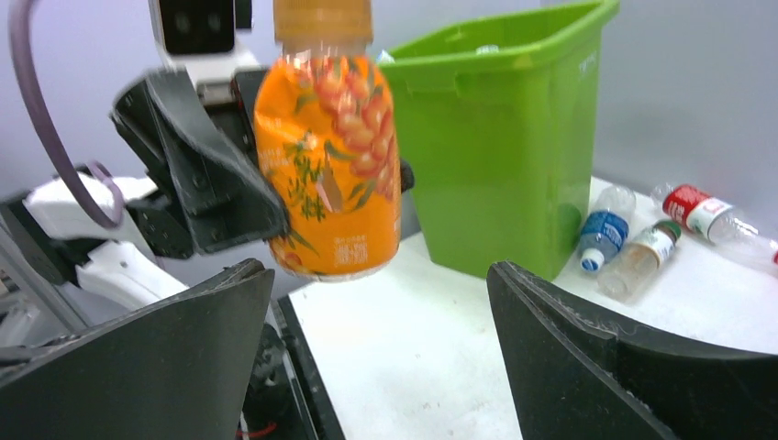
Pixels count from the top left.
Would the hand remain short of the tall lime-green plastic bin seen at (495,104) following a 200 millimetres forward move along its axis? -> Yes.
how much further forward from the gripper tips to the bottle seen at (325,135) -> Roughly 0.041 metres.
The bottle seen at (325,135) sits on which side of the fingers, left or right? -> Left.
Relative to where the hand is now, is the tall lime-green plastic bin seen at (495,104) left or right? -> Right.
